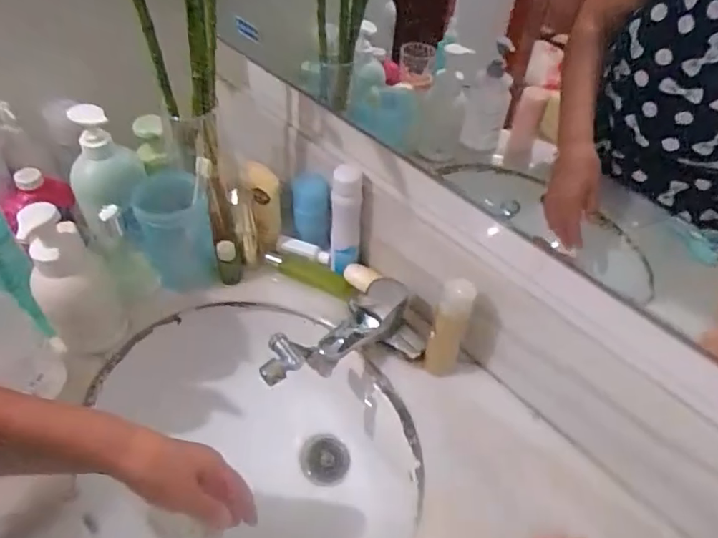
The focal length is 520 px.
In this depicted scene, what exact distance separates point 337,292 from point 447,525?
30.4 centimetres

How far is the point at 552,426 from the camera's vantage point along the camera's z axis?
1.877 feet

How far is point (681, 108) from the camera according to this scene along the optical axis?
77.4 centimetres

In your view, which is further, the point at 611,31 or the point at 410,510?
the point at 611,31

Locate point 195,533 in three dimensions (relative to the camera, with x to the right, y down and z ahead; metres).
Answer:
(-0.190, 0.307, 0.614)

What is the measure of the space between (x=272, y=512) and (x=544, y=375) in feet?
1.235

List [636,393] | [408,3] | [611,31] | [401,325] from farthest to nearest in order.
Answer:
[408,3] > [611,31] > [401,325] > [636,393]

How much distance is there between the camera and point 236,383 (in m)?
0.743

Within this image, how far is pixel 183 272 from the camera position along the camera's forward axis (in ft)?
2.269

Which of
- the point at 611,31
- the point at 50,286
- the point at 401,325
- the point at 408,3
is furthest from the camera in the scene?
the point at 408,3

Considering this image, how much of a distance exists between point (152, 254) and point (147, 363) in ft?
0.523

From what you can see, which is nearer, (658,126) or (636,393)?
(636,393)

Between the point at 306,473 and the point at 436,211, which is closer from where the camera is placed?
the point at 436,211

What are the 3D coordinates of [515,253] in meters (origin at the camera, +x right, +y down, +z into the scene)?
(0.154, -0.015, 0.515)

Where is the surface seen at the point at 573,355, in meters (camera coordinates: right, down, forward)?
(0.217, 0.087, 0.529)

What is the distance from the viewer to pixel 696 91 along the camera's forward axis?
2.469 ft

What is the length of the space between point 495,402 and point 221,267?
0.388 meters

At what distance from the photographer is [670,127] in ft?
2.593

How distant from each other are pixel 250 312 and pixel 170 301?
10.7cm

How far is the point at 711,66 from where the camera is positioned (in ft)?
2.399

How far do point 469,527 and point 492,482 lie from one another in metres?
0.050

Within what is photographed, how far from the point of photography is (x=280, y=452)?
72.9 cm

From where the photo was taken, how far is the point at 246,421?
739 mm
